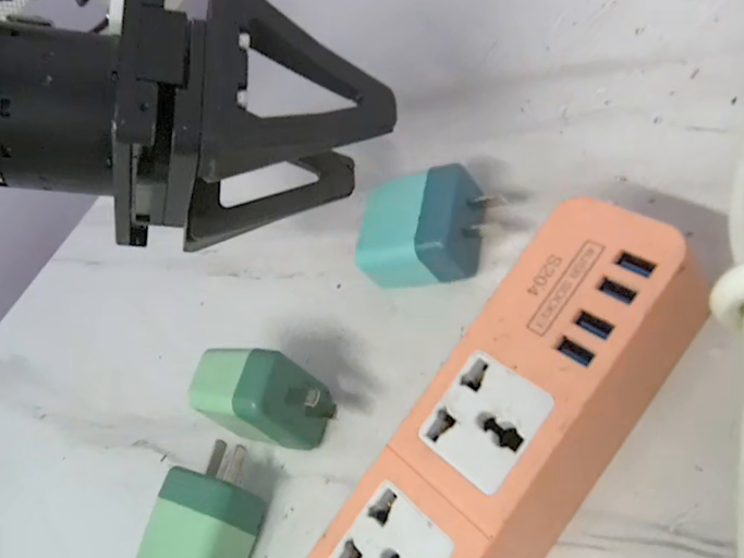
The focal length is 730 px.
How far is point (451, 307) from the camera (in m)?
0.299
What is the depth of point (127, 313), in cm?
44.8
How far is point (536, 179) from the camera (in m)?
0.305
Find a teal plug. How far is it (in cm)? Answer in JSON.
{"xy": [416, 246], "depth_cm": 28.9}
